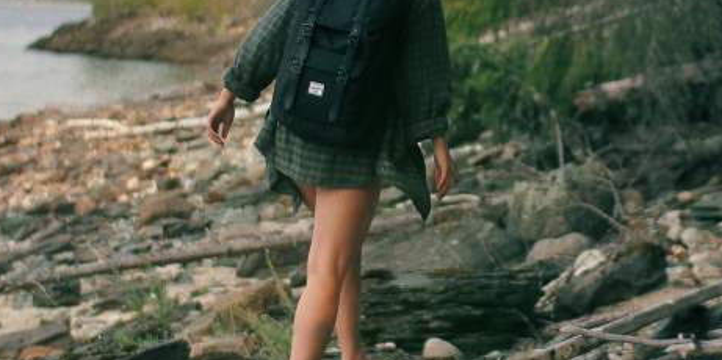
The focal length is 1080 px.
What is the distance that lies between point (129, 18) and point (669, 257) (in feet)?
206

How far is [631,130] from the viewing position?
916cm

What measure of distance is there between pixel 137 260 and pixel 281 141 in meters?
4.10

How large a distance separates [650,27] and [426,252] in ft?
8.76

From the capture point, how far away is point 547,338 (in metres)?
5.09

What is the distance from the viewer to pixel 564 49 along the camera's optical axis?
8.57 m

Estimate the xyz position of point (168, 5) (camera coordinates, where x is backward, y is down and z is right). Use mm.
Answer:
(-61640, -9971, -10991)

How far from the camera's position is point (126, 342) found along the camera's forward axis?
6094mm

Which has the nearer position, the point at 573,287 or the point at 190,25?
the point at 573,287

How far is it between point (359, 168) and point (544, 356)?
1.17 metres

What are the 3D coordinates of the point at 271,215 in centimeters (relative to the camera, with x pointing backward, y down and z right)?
(-992, 32, -82)

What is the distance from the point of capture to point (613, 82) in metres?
9.28

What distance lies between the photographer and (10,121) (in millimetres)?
22741

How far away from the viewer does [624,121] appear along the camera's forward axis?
9360 mm

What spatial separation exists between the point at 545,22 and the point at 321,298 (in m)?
5.44

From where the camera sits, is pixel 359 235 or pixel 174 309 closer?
pixel 359 235

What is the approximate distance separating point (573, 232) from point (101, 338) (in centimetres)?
303

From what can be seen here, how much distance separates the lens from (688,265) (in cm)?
613

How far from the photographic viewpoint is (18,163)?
52.1 feet

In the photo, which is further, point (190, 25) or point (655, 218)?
point (190, 25)

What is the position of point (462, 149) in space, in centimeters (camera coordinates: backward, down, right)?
(-1107, -31, 105)

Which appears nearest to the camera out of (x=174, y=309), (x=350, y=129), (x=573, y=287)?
(x=350, y=129)

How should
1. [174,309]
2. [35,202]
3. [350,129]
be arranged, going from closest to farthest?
1. [350,129]
2. [174,309]
3. [35,202]
